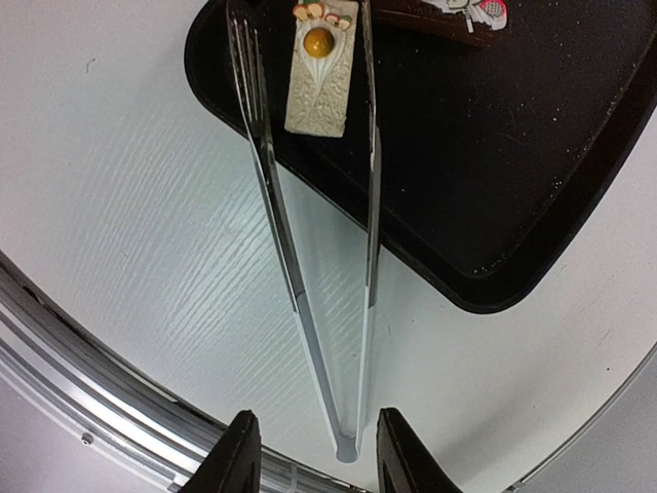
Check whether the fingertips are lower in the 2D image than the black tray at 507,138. Yes
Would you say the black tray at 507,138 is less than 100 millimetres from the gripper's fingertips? No
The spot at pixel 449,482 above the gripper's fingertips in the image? No
